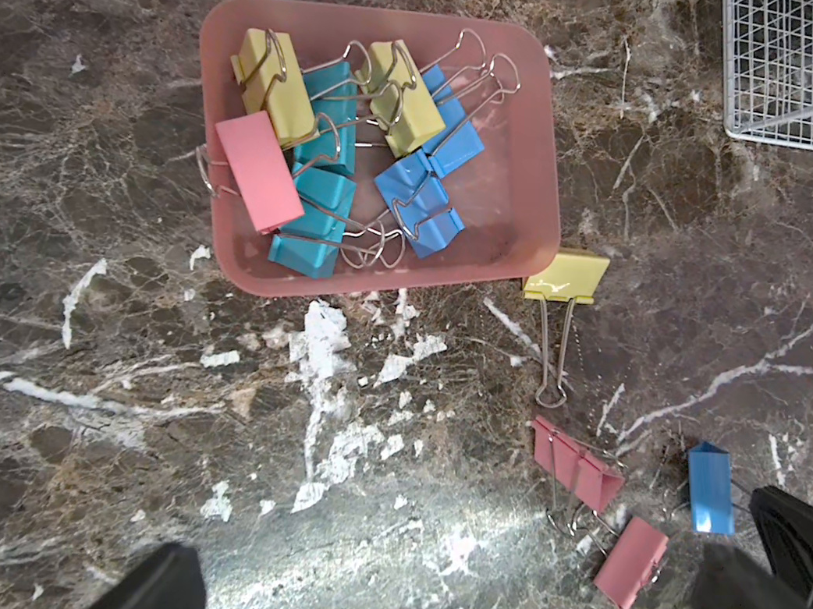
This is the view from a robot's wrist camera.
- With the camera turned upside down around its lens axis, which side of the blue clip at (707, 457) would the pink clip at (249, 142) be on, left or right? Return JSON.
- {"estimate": "right"}
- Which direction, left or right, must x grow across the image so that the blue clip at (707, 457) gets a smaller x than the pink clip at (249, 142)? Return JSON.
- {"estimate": "left"}
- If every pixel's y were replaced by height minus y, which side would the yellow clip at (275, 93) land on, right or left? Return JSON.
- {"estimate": "left"}
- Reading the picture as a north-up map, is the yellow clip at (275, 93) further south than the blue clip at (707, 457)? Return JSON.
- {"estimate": "no"}
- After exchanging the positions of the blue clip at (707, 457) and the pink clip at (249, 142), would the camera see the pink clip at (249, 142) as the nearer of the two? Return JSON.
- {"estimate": "no"}
